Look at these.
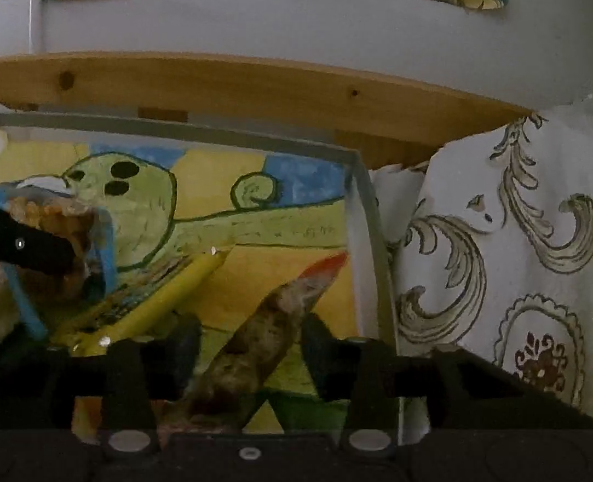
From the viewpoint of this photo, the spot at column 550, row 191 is 22.4cm away.
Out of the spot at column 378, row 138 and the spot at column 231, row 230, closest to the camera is the spot at column 231, row 230.
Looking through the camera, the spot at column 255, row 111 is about 35.5cm away.
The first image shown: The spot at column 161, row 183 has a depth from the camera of 30.5cm.
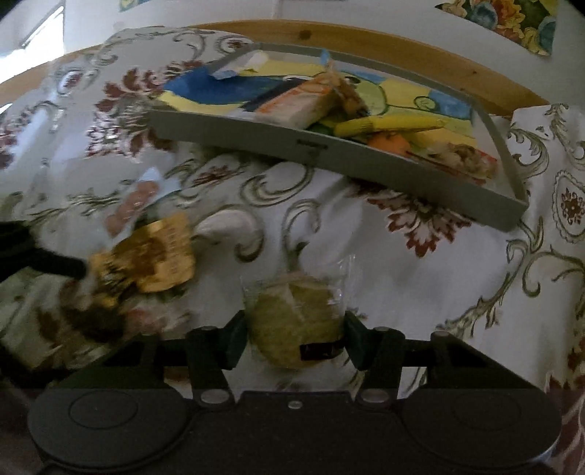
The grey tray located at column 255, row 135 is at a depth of 20.2cm.
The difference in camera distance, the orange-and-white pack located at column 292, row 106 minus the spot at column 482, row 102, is -9.9cm.
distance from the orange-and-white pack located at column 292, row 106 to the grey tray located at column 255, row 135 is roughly 4.4cm
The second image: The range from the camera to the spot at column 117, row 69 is 26.9cm.
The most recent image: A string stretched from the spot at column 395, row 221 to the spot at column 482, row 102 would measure 33.4cm.
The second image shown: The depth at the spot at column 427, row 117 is 20.4cm.
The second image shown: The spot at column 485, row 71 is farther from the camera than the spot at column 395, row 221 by 8.8cm.
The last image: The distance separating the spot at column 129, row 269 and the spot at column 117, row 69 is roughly 32.2cm.
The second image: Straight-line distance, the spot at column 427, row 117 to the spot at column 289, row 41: 32.5cm.
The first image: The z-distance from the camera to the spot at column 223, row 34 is 38.6cm.
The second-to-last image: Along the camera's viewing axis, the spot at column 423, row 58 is 38.5cm out.
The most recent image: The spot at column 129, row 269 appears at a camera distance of 18.7cm.
